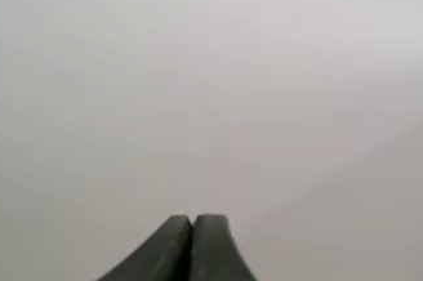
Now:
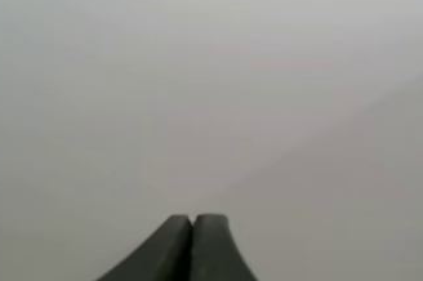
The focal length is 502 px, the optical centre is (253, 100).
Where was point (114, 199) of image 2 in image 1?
[84, 266]
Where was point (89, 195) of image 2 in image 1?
[59, 262]
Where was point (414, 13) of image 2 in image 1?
[392, 71]
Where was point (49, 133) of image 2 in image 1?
[16, 201]
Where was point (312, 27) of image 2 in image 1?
[288, 88]
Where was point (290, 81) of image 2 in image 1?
[266, 143]
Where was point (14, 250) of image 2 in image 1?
out of view
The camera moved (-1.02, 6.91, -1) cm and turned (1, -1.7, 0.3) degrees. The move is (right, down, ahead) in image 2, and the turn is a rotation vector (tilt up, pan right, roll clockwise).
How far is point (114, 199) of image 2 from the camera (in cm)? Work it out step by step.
Same point in image 1: (84, 266)
Lens distortion: small
Without the rotation = (84, 266) rotated by (-1, 1.7, -0.3) degrees = (100, 275)
Disparity in y = 275 - 199 = 76 px
Pixels from centre = 275 - 100 = 175 px
Depth = (focal length · move down - pixels from centre · move ahead) / disparity = (502 · 6.91 - 175 · (-1)) / 76 = (3468.82 - (-175)) / 76 = 3643.82 / 76 = 47.9 cm
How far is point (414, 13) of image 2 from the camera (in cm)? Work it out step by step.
Same point in image 1: (392, 71)
Lens distortion: small
Without the rotation = (392, 71) rotated by (-1, 1.7, -0.3) degrees = (408, 79)
Disparity in y = 79 - 13 = 66 px
Pixels from centre = 79 - 100 = -21 px
Depth = (focal length · move down - pixels from centre · move ahead) / disparity = (502 · 6.91 - (-21) · (-1)) / 66 = (3468.82 - 21) / 66 = 3447.82 / 66 = 52.2 cm
